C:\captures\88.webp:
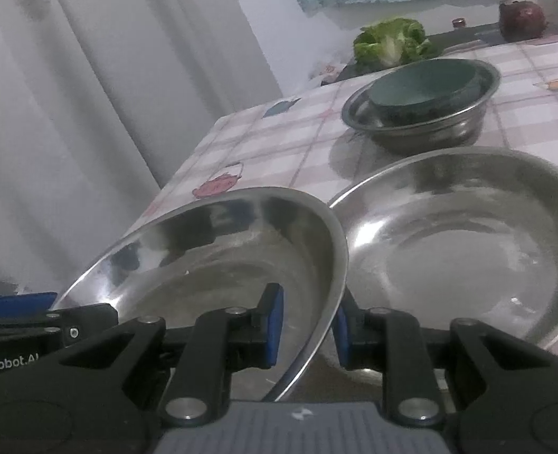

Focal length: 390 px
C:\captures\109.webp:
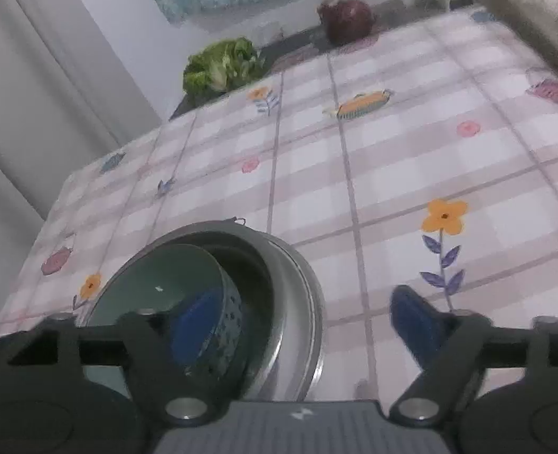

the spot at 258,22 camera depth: 1984 mm
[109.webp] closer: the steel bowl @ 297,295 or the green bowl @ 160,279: the steel bowl
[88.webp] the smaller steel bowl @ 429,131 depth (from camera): 314 mm
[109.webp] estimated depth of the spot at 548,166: 233 mm
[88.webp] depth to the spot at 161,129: 1552 mm
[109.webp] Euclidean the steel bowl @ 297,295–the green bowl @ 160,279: 89 mm
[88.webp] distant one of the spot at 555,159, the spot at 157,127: the spot at 157,127
